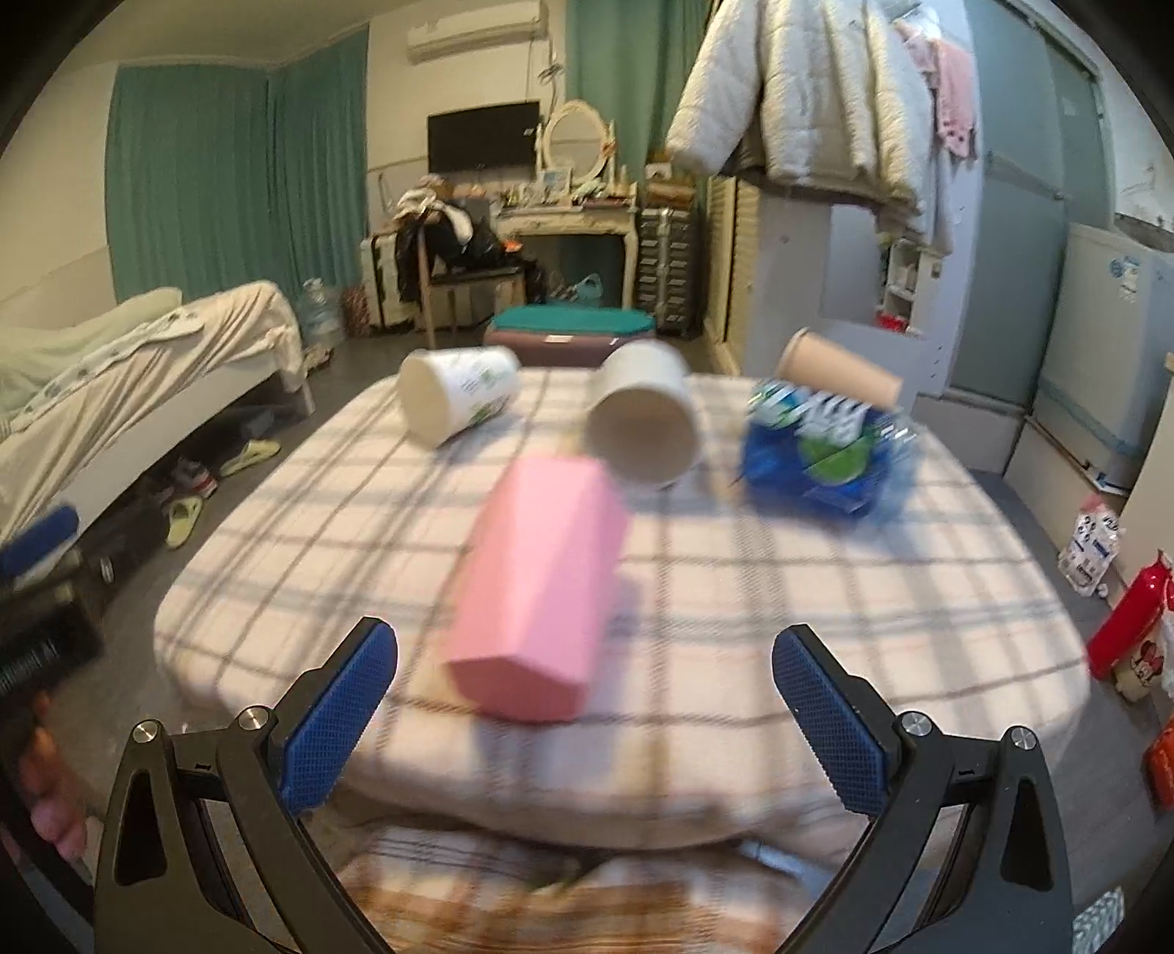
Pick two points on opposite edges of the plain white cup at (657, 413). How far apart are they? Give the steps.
Real size ≈ 6.2 cm
Opposite edges: (588, 413), (695, 413)
Size in pixels = 695 − 588 = 107 px
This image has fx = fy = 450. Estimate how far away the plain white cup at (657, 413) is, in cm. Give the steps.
Depth = focal length × real size ÷ size in pixels = 450 × 6.2 ÷ 107 = 26.1 cm
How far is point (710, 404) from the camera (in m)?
0.384
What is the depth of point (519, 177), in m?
2.198
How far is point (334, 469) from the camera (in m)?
0.302
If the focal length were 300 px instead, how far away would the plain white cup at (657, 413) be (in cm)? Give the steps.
Depth = focal length × real size ÷ size in pixels = 300 × 6.2 ÷ 107 = 17.4 cm
